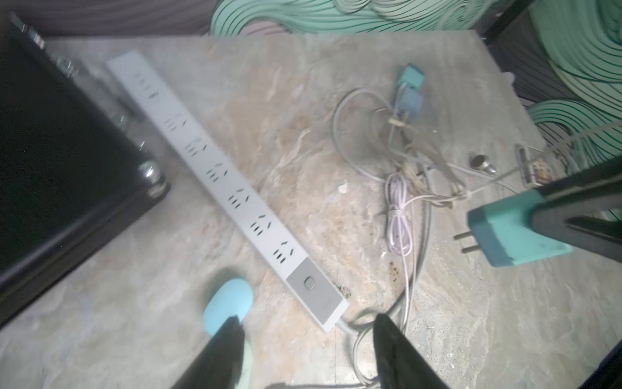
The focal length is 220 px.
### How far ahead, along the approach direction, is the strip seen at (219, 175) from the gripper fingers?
8.2in

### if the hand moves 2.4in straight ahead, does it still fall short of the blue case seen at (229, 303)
Yes

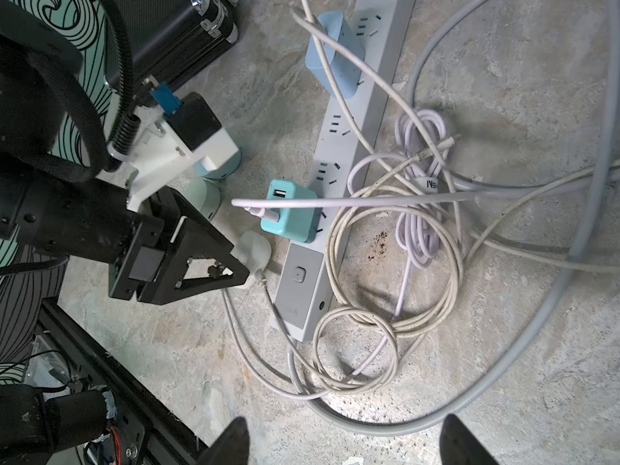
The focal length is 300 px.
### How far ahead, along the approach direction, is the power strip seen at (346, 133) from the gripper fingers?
8.7in

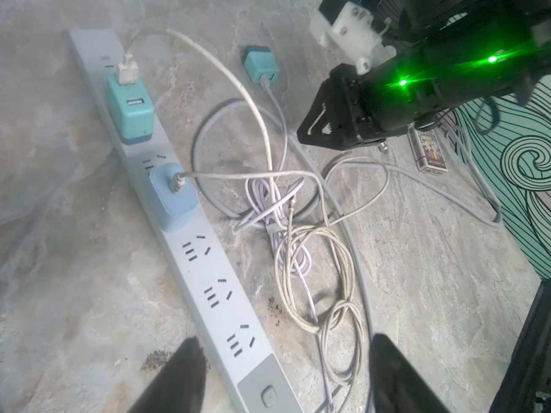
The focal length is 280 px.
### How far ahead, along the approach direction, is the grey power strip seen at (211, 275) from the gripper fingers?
5.1in

